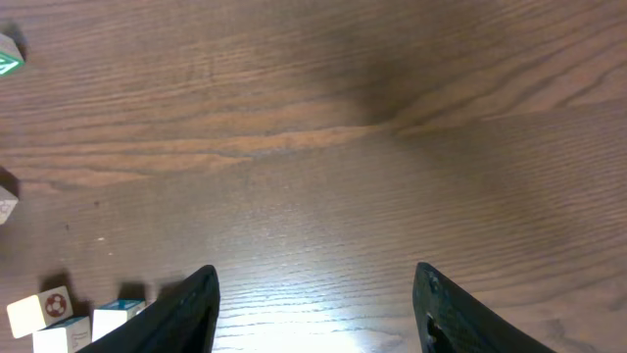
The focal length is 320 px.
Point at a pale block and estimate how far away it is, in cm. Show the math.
Pixel: (42, 309)
Endpoints: (34, 295), (45, 327)
Size in pixels = √((45 − 34)² + (327 − 295)²) = 34 px
Real size ≈ 2.9 cm
Depth = focal length × real size ÷ size in pixels = 320 × 2.9 ÷ 34 = 27.3 cm
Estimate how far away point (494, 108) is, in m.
0.29
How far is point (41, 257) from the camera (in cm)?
31.2
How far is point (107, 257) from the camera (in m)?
0.31
